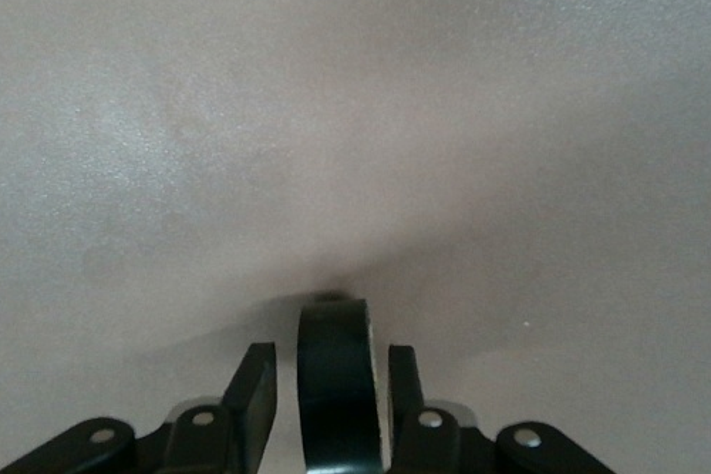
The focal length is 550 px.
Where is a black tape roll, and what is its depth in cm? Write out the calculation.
Position in the image: (333, 406)
Endpoints: (299, 402), (376, 395)
Size in the image = √((376 - 299)² + (402 - 395)²) = 77 px
Real size ≈ 1.8 cm
Distance = focal length × real size / size in the image = 550 × 1.8 / 77 = 12.9 cm
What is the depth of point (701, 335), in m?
0.176
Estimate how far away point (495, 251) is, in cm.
17.1
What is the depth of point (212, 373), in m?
0.179
